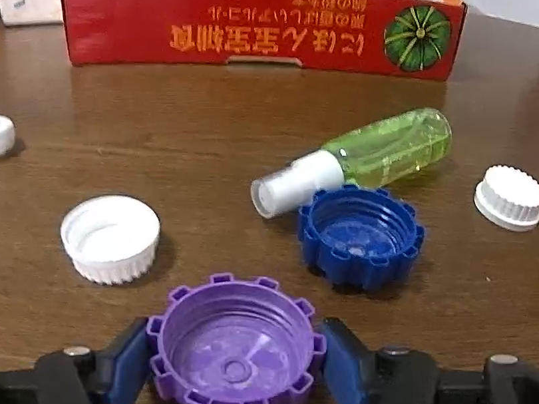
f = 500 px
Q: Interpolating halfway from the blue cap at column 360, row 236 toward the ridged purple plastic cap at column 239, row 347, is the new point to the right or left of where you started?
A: left
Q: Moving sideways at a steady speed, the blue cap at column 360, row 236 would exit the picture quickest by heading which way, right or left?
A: right
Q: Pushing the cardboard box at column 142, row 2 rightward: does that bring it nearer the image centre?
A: yes
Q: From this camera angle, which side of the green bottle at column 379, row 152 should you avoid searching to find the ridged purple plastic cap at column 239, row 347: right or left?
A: right
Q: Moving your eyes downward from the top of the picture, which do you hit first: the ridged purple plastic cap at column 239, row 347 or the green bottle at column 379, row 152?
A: the green bottle
